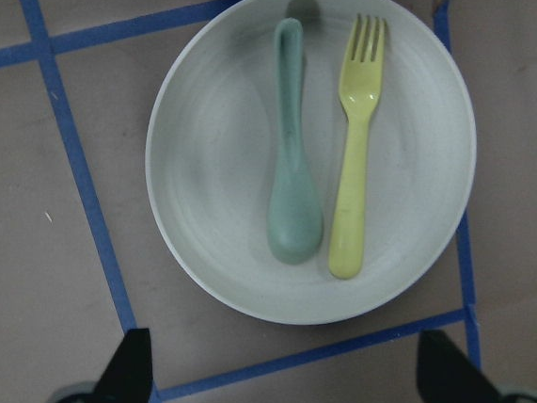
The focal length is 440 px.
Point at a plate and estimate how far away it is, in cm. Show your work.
Pixel: (212, 137)
Edge pixels: (146, 153), (475, 153)
Span in the image = 475 - 146 = 329 px
Real span ≈ 19.8 cm
Depth = focal length · real span / span in the image = 440 · 19.8 / 329 = 26.5 cm
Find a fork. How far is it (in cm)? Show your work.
Pixel: (360, 87)
Edge pixels: (346, 277), (365, 17)
Span in the image = √((365 - 346)² + (277 - 17)²) = 261 px
Real span ≈ 15.4 cm
Depth = focal length · real span / span in the image = 440 · 15.4 / 261 = 26.0 cm
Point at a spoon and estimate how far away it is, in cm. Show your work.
Pixel: (295, 226)
Edge pixels: (294, 19), (294, 264)
Span in the image = 264 - 19 = 245 px
Real span ≈ 14.2 cm
Depth = focal length · real span / span in the image = 440 · 14.2 / 245 = 25.5 cm
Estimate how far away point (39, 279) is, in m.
0.25
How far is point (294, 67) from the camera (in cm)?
24.6
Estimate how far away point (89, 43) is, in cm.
23.3
